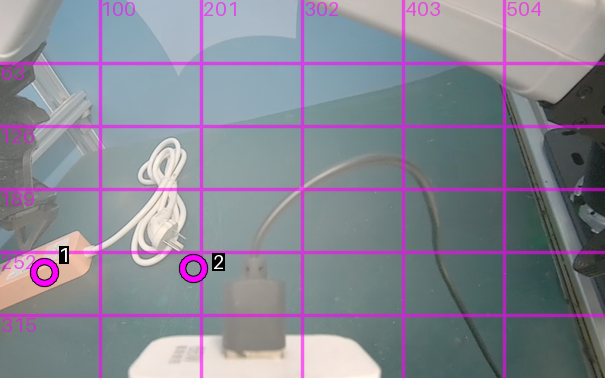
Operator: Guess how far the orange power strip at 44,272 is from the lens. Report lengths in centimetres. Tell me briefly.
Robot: Around 39.8 cm.
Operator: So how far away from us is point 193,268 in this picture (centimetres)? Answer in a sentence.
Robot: It's roughly 37.2 cm from the lens.
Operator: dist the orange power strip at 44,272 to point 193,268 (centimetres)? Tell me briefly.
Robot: 18.7 cm or so.
